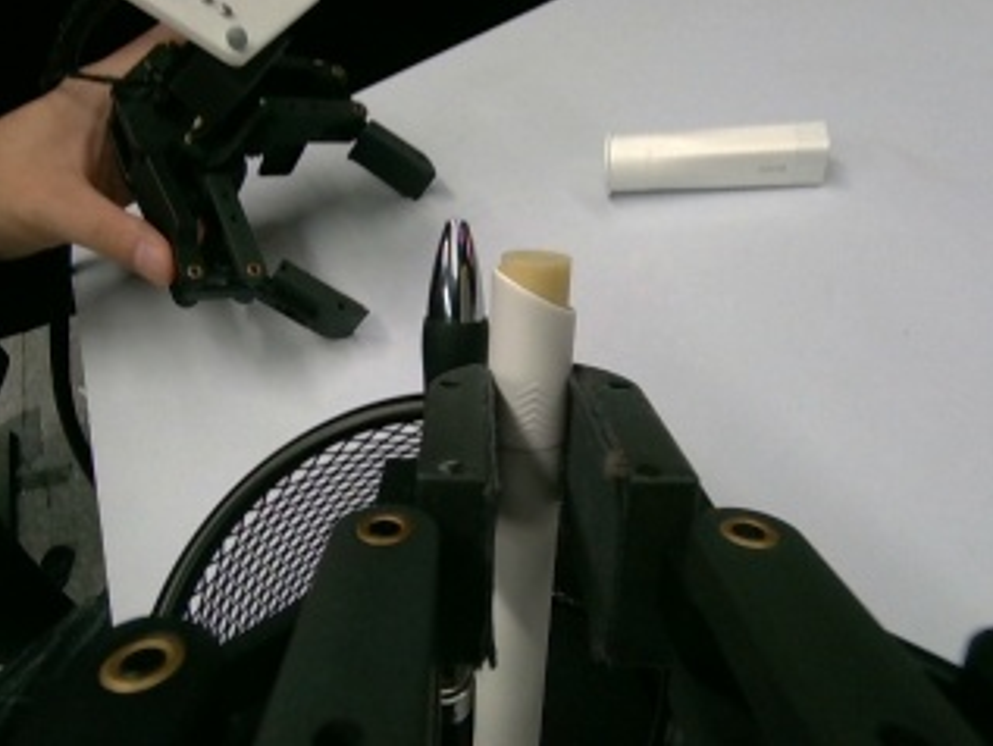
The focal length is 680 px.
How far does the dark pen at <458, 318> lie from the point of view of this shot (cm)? 9.8 cm
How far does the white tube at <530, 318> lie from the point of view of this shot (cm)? 9.4 cm
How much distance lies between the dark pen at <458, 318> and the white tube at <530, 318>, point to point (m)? 0.011 m
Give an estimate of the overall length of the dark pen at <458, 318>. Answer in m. 0.021 m
